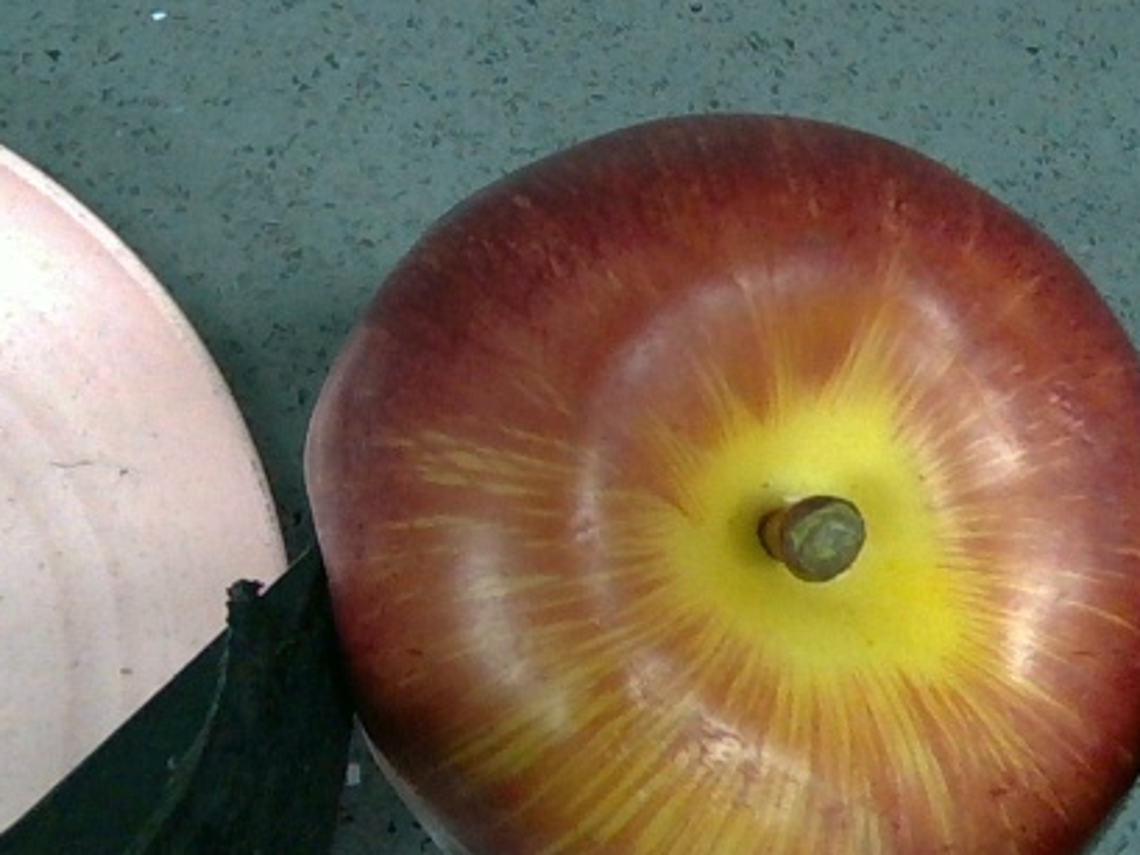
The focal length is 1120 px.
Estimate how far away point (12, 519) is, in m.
0.184
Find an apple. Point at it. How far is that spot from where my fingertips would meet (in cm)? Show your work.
Where the fingertips would meet: pixel (743, 591), depth ≈ 10.2 cm
Apple: pixel (740, 472), depth ≈ 8.1 cm
Ahead = object depth - fingertip depth = 8.1 - 10.2 = -2.1 cm
Right of the fingertips ≈ -0.2 cm
Down from the fingertips ≈ -1.2 cm
Total distance = √(ahead² + right² + down²) = √((-2.1)² + (-0.2)² + (-1.2)²) = 2.4 cm
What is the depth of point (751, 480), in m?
0.081
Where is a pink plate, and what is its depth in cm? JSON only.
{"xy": [4, 491], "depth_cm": 18.5}
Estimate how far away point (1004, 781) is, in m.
0.080
